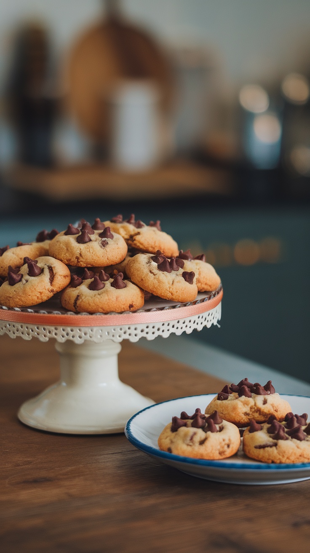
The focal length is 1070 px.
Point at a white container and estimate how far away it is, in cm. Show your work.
Location: (134, 125)
Opposite edges: (134, 170), (136, 80)
Size in pixels = √((136 − 134)² + (170 − 80)²) = 90 px
True size ≈ 16.4 cm
Distance from the camera = focal length × true size / size in pixels = 1070 × 16.4 / 90 = 195.0 cm
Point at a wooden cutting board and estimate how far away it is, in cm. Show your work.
Location: (111, 67)
Opposite edges: (74, 114), (144, 33)
Size in pixels = √((144 − 74)² + (114 − 33)²) = 107 px
True size ≈ 19.7 cm
Distance from the camera = focal length × true size / size in pixels = 1070 × 19.7 / 107 = 197.0 cm
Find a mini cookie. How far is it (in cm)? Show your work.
Location: (249, 404)
Opposite edges: (209, 404), (289, 404)
Size in pixels = 289 − 209 = 80 px
True size ≈ 6.8 cm
Distance from the camera = focal length × true size / size in pixels = 1070 × 6.8 / 80 = 91.0 cm
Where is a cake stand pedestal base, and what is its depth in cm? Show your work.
Location: (84, 393)
Opposite edges: (21, 421), (118, 378)
Size in pixels = √((118 − 21)² + (421 − 378)²) = 106 px
True size ≈ 9.9 cm
Distance from the camera = focal length × true size / size in pixels = 1070 × 9.9 / 106 = 99.9 cm
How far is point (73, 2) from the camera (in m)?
1.937
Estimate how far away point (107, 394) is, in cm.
99.8
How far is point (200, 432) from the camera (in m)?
0.878
